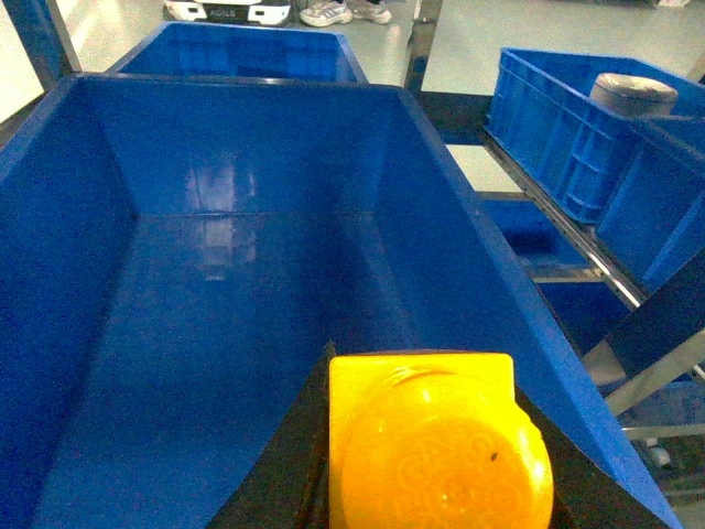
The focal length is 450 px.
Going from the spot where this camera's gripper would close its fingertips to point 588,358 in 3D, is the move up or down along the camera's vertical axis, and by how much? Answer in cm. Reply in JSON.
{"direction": "down", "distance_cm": 4.7}

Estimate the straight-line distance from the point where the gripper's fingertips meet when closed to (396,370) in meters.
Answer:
0.03

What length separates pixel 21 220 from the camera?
325 millimetres

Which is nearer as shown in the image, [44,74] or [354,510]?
[354,510]

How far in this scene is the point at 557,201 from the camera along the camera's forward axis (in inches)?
28.31

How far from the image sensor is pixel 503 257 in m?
0.30

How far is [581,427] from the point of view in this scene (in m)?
0.21

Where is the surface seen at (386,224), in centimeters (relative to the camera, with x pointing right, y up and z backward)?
(2.8, 6.6, -55.1)

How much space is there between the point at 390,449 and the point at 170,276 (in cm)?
48.5

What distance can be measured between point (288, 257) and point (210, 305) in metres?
0.11

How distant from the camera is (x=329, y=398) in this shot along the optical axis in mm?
72

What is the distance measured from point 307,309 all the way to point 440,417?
1.393 ft

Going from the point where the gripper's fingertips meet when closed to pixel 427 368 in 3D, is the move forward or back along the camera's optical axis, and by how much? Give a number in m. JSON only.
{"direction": "back", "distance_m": 0.028}

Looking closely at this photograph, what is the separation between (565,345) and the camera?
0.25 m

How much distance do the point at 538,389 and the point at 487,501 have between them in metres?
0.20

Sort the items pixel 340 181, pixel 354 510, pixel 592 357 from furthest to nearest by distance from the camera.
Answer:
pixel 340 181, pixel 592 357, pixel 354 510

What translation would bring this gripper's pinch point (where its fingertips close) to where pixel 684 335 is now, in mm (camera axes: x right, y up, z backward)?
(205, -16, -196)

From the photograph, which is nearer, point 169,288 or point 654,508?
point 654,508

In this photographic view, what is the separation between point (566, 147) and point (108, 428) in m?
0.69

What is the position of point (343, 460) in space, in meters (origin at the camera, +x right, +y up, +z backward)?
(-0.003, -0.027, -0.066)

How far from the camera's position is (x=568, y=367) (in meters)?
0.23

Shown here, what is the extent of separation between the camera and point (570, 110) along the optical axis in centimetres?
67.7

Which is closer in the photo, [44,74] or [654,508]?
[654,508]

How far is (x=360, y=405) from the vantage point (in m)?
0.07

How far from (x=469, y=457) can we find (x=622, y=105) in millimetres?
889

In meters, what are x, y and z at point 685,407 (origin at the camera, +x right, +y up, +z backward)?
(0.328, -0.132, -0.454)

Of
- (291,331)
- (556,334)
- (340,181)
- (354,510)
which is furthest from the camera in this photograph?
(340,181)
